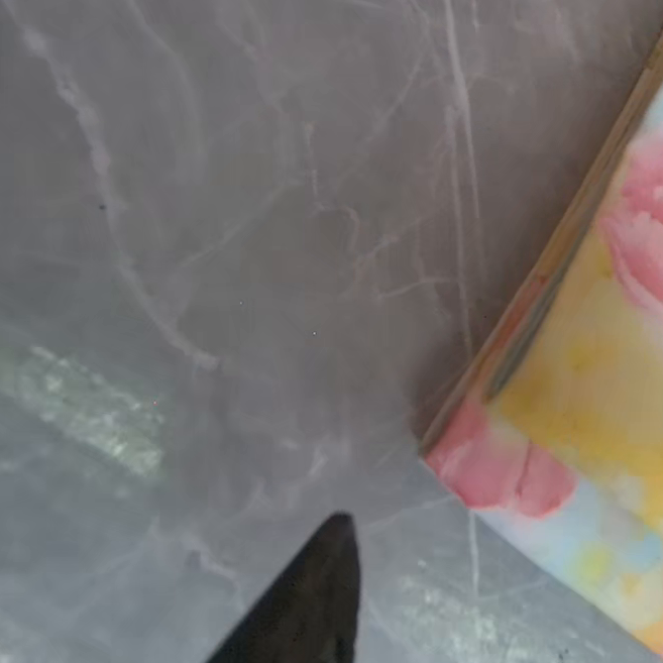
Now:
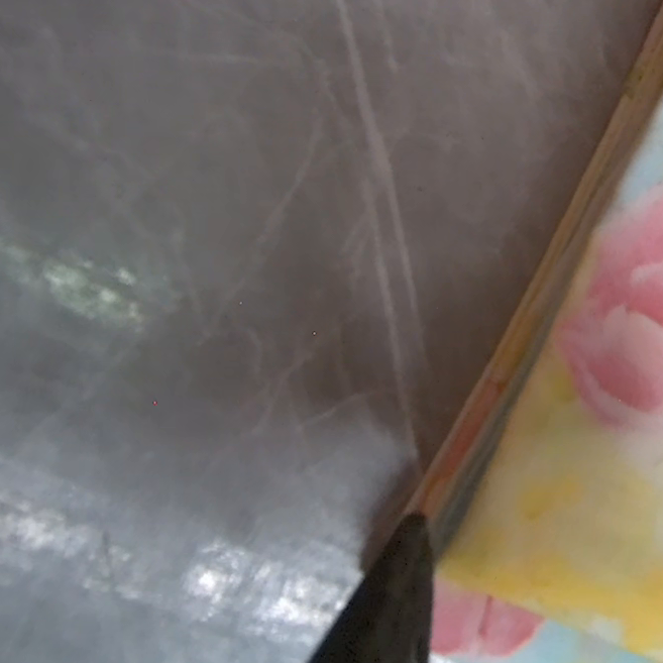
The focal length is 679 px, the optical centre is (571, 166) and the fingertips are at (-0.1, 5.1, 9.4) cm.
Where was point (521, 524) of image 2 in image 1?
[567, 372]
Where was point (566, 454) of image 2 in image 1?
[604, 321]
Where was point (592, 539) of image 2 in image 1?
[622, 401]
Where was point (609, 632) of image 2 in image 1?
[631, 494]
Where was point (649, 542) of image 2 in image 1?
out of view
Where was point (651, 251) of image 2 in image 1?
out of view
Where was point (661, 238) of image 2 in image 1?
out of view
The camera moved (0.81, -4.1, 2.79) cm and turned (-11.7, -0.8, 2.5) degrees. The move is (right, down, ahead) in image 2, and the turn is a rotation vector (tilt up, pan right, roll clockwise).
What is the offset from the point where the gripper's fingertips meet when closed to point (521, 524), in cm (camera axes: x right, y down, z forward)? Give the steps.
Same point in image 1: (567, 372)
Lens distortion: small
Without the rotation = (567, 372) rotated by (11.7, 0.8, -2.5) degrees = (582, 227)
Disparity in y = 227 - 524 = -297 px
Pixels from centre = 227 - 166 = 61 px
Depth = (focal length × move down - pixels from centre × move ahead) / disparity = (679 × (-4.1) - 61 × 2.79) / (-297) = (-2783.9 - 170.19) / (-297) = -2954.09 / (-297) = 9.9 cm
Right of the camera ≈ -0.7 cm
Down from the camera ≈ 4.9 cm
Offset = (right, down, depth) - fingertips = (-0.7, 4.9, 9.9) - (-0.1, 5.1, 9.4) = (-0.6, -0.2, 0.5) cm
Would closing now pinch that exact spot? maybe
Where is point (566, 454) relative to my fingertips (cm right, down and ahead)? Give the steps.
Same point in image 1: (604, 321)
Lens distortion: small
Without the rotation = (604, 321) rotated by (11.7, 0.8, -2.5) degrees = (616, 178)
Disparity in y = 178 - 454 = -276 px
Pixels from centre = 178 - 166 = 12 px
Depth = (focal length × move down - pixels from centre × move ahead) / disparity = (679 × (-4.1) - 12 × 2.79) / (-276) = (-2783.9 - 33.48) / (-276) = -2817.38 / (-276) = 10.2 cm
Right of the camera ≈ -0.1 cm
Down from the camera ≈ 4.1 cm
Offset = (right, down, depth) - fingertips = (-0.1, 4.1, 10.2) - (-0.1, 5.1, 9.4) = (0.0, -1.0, 0.8) cm
Would closing now pinch that exact spot? maybe
